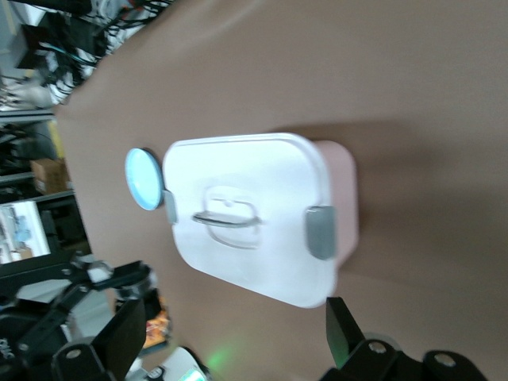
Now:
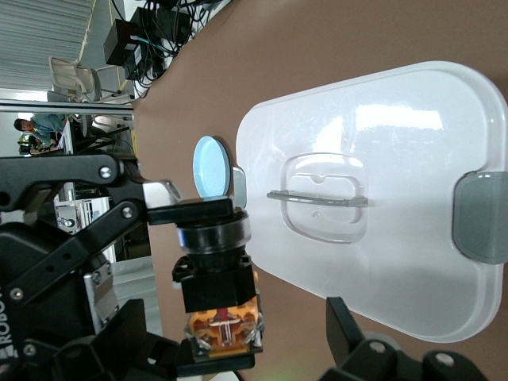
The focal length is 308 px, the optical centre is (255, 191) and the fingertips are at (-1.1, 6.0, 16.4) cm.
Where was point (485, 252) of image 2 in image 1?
[321, 254]
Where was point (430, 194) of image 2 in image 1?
[292, 218]
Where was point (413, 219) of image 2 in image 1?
[286, 233]
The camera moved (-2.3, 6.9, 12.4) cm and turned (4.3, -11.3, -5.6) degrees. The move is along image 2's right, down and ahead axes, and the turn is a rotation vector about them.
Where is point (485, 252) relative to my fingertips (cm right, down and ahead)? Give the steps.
In image 1: (321, 254)
Lens distortion: small
Corrected for the turn = (321, 254) rotated by (-4.3, 11.3, 5.6) degrees = (382, 293)
Disparity in x = 382 − 485 = -103 px
Pixels from centre = 382 − 255 = 127 px
Depth = (focal length × move right − pixels from centre × move ahead) / disparity = (308 × (-2.3) − 127 × 12.4) / (-103) = (-708.4 − 1574.8) / (-103) = -2283.2 / (-103) = 22.2 cm
Right of the camera ≈ 16.8 cm
Down from the camera ≈ 4.4 cm
Offset = (right, down, depth) − fingertips = (16.8, 4.4, 22.2) − (-1.1, 6.0, 16.4) = (17.9, -1.6, 5.8) cm
Would the fingertips close on that exact spot? no
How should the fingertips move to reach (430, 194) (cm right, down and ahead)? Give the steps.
In image 1: (292, 218)
Lens distortion: small
Corrected for the turn = (292, 218) rotated by (-4.3, 11.3, 5.6) degrees = (352, 250)
Disparity in x = 352 − 430 = -78 px
Pixels from centre = 352 − 255 = 97 px
Depth = (focal length × move right − pixels from centre × move ahead) / disparity = (308 × (-2.3) − 97 × 12.4) / (-78) = (-708.4 − 1202.8) / (-78) = -1911.2 / (-78) = 24.5 cm
Right of the camera = (x − centre x) × depth / focal length = (430 − 255) × 24.5 / 308 = 13.9 cm
Down from the camera = (y − centre y) × depth / focal length = (194 − 191) × 24.5 / 308 = 0.2 cm
Offset = (right, down, depth) − fingertips = (13.9, 0.2, 24.5) − (-1.1, 6.0, 16.4) = (15.0, -5.8, 8.1) cm
Would the fingertips close on that exact spot? no
